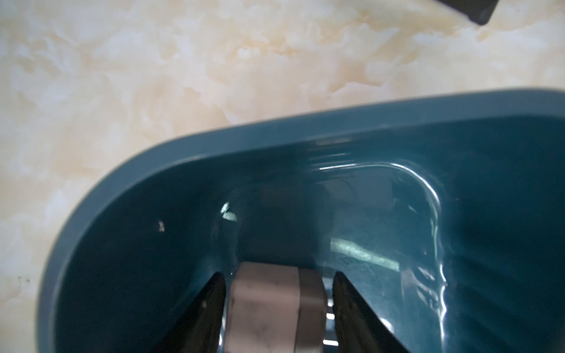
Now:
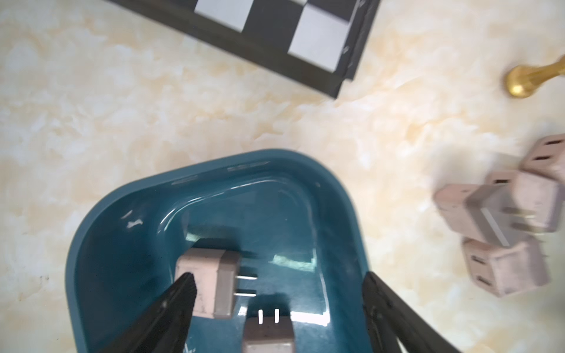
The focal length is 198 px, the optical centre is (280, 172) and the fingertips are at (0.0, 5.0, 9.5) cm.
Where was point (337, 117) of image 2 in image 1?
[480, 59]
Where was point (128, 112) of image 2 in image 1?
[131, 37]
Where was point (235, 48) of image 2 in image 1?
out of view
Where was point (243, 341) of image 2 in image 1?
out of view
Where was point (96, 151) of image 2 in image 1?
[84, 99]
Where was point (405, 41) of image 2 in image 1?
out of view
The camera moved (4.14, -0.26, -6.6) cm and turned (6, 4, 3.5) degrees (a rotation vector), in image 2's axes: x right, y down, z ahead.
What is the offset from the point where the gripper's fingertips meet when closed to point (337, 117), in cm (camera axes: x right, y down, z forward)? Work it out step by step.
In image 1: (480, 59)
Lens distortion: small
Corrected for the turn = (480, 59) rotated by (-6, -4, -3.5) degrees = (439, 81)
Shift in x = 439 − 337 = 102 px
Pixels from centre = 439 − 280 = 159 px
Depth = (focal length × move right − pixels from centre × move ahead) / shift = (198 × 4.14 − 159 × (-6.6)) / 102 = (819.72 − (-1049.4)) / 102 = 1869.12 / 102 = 18.3 cm
Right of the camera ≈ 5.3 cm
Down from the camera ≈ -4.7 cm
From the fingertips = (right, down, depth) − fingertips = (5.3, -4.7, 18.3) − (0.0, 5.0, 9.5) = (5.3, -9.7, 8.8) cm
Between the fingers? no
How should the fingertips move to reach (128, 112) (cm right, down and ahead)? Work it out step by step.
In image 1: (131, 37)
Lens distortion: small
Corrected for the turn = (131, 37) rotated by (-6, -4, -3.5) degrees = (111, 68)
Shift in y = 68 − 112 = -44 px
Pixels from centre = 68 − 172 = -104 px
Depth = (focal length × move down − pixels from centre × move ahead) / shift = (198 × (-0.26) − (-104) × (-6.6)) / (-44) = (-51.48 − 686.4) / (-44) = -737.88 / (-44) = 16.8 cm
Right of the camera ≈ -12.9 cm
Down from the camera ≈ -4.8 cm
From the fingertips = (right, down, depth) − fingertips = (-12.9, -4.8, 16.8) − (0.0, 5.0, 9.5) = (-12.9, -9.8, 7.3) cm
Between the fingers? no
